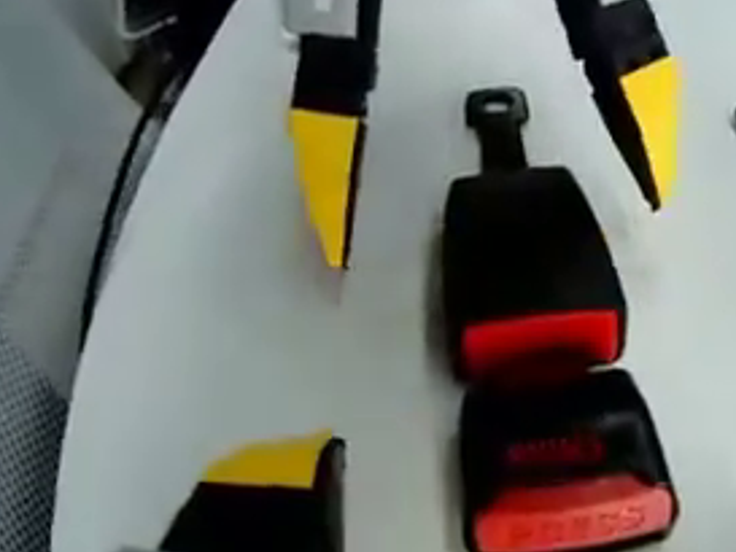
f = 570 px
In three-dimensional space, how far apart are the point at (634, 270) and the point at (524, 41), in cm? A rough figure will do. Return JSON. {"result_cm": 17}
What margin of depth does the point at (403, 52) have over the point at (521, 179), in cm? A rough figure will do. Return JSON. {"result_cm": 12}
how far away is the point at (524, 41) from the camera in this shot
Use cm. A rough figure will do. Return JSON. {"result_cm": 29}
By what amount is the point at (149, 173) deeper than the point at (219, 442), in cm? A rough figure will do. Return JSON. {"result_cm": 11}
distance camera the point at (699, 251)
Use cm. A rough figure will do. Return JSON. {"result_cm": 17}
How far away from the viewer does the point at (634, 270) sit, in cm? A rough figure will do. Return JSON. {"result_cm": 18}
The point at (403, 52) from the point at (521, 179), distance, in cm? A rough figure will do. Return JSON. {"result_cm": 16}
